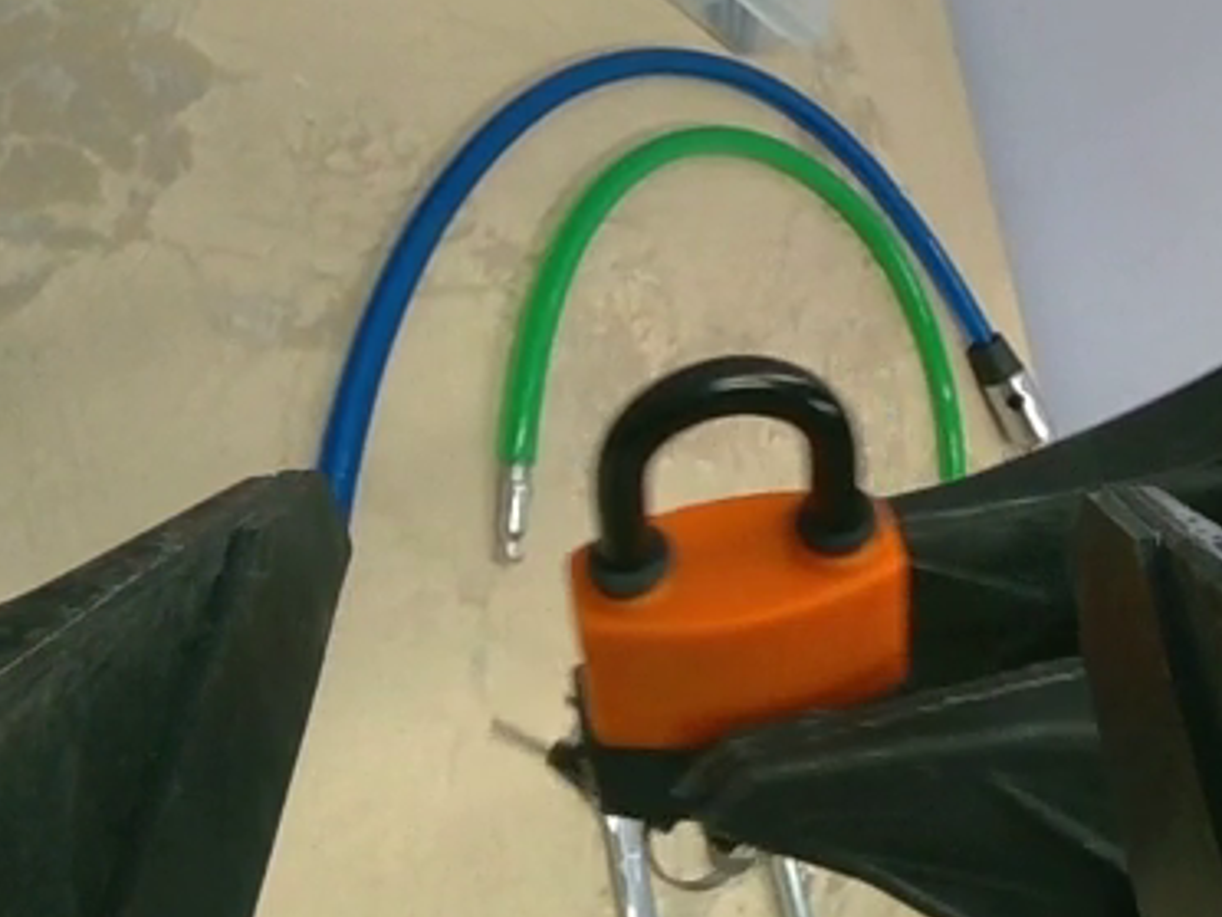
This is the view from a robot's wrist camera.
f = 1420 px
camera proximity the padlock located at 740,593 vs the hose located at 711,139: the padlock
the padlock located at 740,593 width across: 1.6 inches
